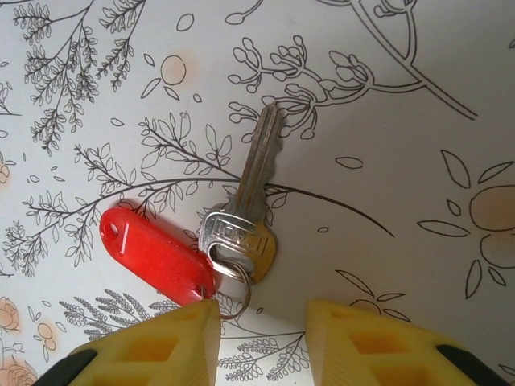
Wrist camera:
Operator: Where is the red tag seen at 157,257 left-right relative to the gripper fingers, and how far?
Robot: Centering the tool tip on the red tag seen at 157,257 calls for a sideways translation of 0.036 m left.
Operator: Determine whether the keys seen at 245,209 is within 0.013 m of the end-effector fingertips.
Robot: No.
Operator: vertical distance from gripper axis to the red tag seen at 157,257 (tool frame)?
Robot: In the gripper's own frame, the red tag seen at 157,257's up/down displacement from the approach line is 0.007 m up.
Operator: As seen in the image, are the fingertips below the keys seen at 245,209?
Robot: Yes.
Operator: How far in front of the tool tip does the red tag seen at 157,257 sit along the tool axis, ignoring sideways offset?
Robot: Along the tool axis, the red tag seen at 157,257 sits beyond the tool tip by 0.018 m.
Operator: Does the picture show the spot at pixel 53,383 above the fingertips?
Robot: No.
